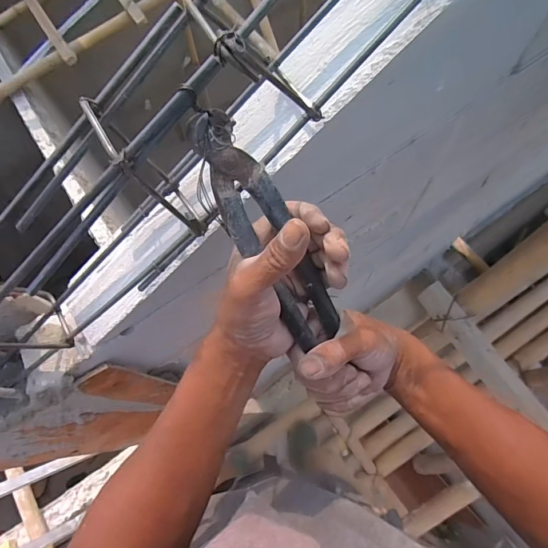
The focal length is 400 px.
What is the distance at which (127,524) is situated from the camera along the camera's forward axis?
306mm

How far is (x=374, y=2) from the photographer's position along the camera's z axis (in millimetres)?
323

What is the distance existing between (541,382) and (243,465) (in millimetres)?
1006

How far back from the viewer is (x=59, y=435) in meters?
0.578

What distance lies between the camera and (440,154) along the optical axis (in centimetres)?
61.1

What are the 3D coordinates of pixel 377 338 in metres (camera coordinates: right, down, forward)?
(0.089, 0.056, 0.344)

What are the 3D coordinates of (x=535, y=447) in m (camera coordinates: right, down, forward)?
(0.221, 0.146, 0.340)

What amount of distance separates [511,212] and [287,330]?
1684 millimetres

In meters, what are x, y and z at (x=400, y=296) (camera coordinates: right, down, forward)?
(0.592, 0.103, 1.878)

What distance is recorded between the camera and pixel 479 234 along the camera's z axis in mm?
1663

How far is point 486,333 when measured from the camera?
1.519m

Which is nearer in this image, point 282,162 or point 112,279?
point 282,162

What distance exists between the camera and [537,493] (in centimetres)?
33.3

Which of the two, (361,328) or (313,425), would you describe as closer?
(361,328)

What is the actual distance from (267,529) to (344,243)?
0.667 ft

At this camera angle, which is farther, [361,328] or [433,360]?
[433,360]

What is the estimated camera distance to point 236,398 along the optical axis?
32.8 centimetres

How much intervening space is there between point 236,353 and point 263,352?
0.072 feet

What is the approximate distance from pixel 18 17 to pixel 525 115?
7.342 feet

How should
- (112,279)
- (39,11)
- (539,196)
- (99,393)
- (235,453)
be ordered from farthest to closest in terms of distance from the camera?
1. (39,11)
2. (539,196)
3. (235,453)
4. (99,393)
5. (112,279)

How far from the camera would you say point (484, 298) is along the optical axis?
857mm

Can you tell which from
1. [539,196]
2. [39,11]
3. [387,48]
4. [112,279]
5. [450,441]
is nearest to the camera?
[387,48]

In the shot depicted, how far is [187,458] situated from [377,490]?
115.9cm
